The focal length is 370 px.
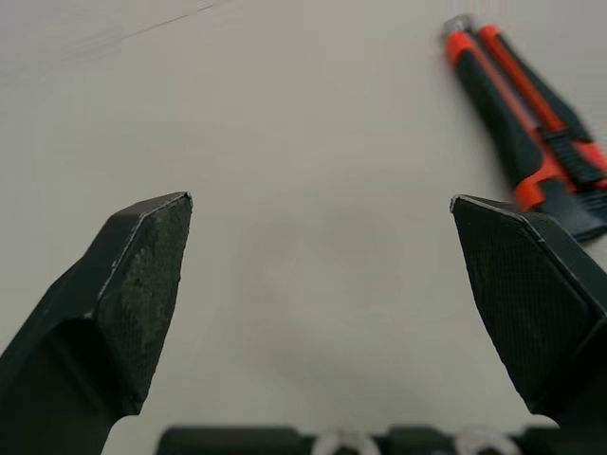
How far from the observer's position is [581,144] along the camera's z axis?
167 mm

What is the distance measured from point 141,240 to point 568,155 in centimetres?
18.0

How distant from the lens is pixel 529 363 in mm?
66

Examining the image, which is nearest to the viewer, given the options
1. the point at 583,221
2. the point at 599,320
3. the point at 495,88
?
the point at 599,320

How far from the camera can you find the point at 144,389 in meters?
0.07

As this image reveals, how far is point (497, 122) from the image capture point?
0.611ft

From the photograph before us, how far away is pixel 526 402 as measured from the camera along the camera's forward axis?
67mm

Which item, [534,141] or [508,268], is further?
[534,141]

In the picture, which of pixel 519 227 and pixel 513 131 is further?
pixel 513 131

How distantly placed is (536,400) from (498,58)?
20.3 cm

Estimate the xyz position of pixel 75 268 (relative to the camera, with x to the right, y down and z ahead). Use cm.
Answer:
(-3.7, 0.7, 6.0)

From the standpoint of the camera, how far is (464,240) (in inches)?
3.65

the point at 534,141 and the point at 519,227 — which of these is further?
the point at 534,141

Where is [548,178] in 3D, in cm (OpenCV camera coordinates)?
(10.7, -2.1, 15.9)

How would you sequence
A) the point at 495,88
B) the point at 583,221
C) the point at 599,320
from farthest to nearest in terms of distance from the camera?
the point at 495,88, the point at 583,221, the point at 599,320

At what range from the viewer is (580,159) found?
161 mm

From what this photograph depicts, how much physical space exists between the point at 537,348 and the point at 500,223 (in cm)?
2.5

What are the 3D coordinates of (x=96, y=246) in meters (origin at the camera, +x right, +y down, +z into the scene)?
(-0.035, 0.003, 0.063)

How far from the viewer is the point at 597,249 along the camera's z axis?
14.5cm

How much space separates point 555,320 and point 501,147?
0.14 m

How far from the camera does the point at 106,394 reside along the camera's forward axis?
0.06 meters

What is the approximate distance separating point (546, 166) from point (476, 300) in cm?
11.2
